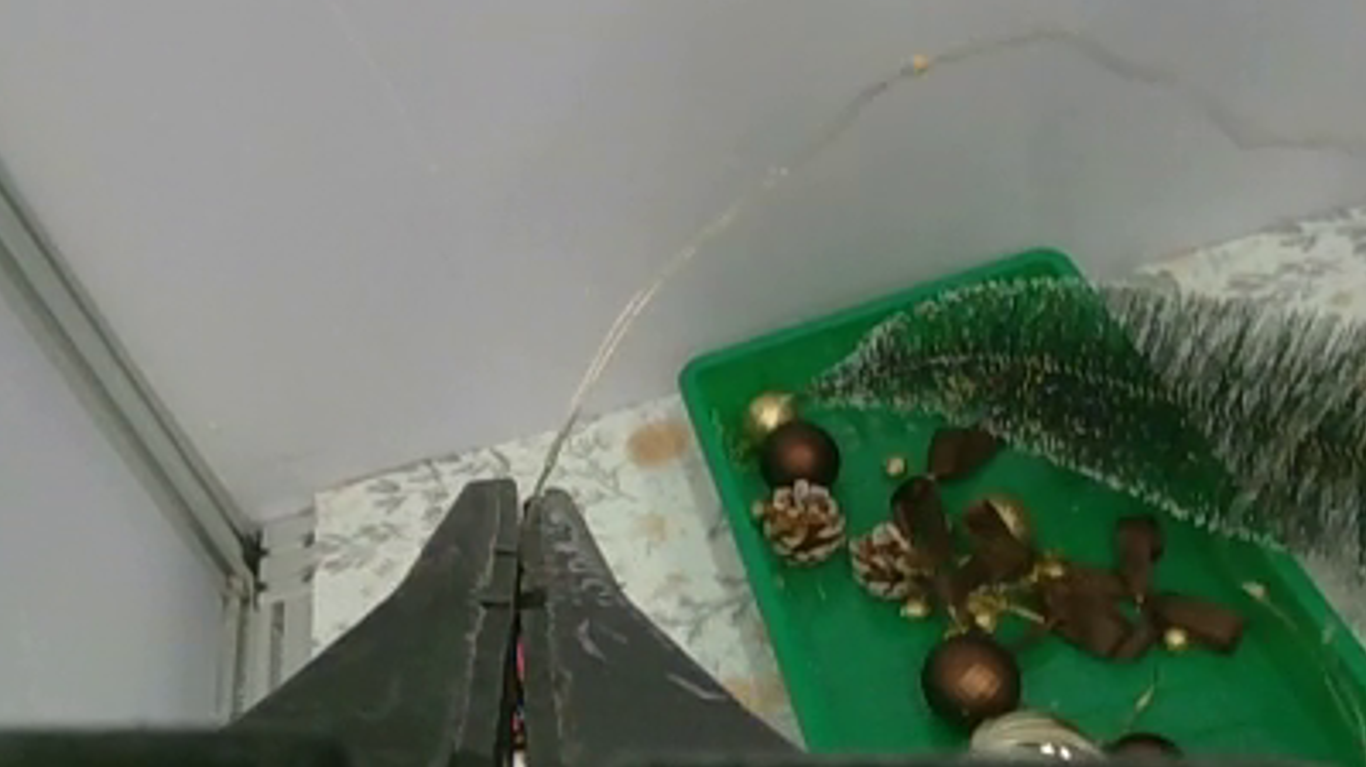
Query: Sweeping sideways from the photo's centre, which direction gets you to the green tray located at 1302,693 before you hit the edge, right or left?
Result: right
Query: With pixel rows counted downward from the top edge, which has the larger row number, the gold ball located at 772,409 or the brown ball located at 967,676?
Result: the brown ball
